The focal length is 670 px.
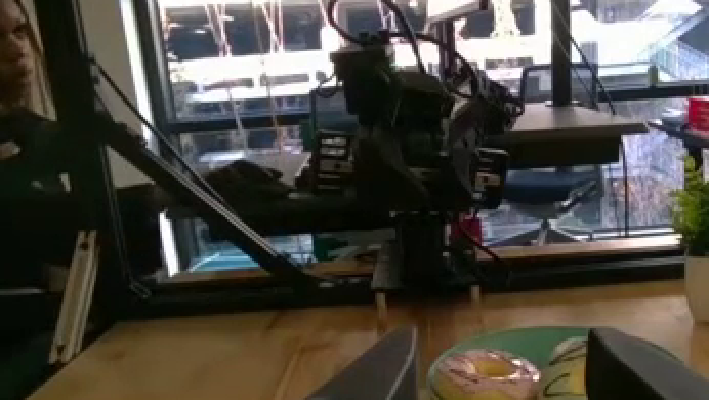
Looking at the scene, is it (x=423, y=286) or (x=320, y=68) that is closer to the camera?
(x=423, y=286)

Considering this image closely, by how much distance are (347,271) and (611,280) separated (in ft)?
1.057

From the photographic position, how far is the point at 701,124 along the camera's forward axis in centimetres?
233.2

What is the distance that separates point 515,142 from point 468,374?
657 mm

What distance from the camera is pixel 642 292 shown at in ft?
2.292

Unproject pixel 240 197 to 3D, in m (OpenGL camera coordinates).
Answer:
(-0.175, 0.001, -1.098)

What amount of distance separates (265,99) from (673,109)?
208.1 cm

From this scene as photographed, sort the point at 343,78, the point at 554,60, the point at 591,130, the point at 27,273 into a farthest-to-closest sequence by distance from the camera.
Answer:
the point at 554,60
the point at 591,130
the point at 27,273
the point at 343,78

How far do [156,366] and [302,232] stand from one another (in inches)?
17.92

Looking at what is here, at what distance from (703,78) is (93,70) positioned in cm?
330.3

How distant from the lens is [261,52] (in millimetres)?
3478

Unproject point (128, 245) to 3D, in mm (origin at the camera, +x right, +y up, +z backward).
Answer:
(-260, -54, -821)

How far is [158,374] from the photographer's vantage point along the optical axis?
0.642 meters

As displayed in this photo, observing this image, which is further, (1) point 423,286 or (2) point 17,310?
(2) point 17,310

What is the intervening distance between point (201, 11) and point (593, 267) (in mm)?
3071

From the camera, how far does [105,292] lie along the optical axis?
2.599ft

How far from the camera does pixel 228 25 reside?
3471mm

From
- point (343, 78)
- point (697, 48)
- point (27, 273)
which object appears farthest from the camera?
point (697, 48)

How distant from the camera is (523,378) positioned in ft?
1.557

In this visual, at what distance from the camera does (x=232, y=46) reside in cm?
348.9

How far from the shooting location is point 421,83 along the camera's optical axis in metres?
0.607

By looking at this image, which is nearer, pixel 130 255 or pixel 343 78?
pixel 343 78

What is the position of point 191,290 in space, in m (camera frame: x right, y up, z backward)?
(-0.192, -0.110, -0.834)
